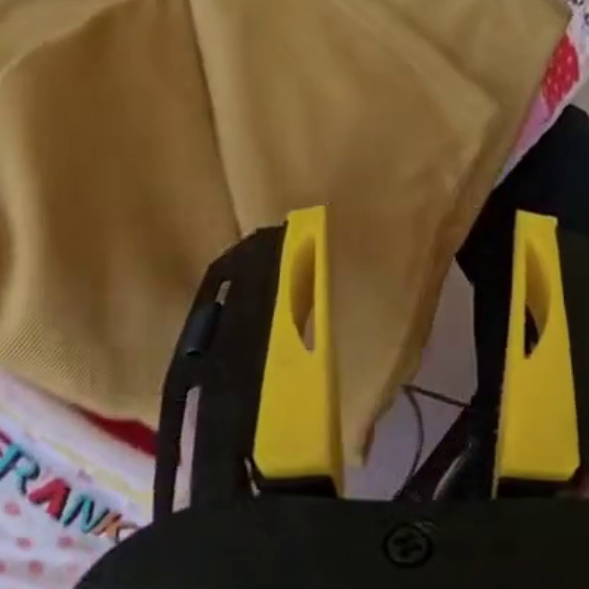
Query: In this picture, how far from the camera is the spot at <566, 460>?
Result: 58 millimetres
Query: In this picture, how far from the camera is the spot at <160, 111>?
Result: 196 millimetres
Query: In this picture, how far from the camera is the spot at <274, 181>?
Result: 208 millimetres
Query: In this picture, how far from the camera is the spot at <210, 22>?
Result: 199 millimetres
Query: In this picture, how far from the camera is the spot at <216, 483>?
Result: 71 millimetres
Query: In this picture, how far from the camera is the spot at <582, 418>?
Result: 62 millimetres
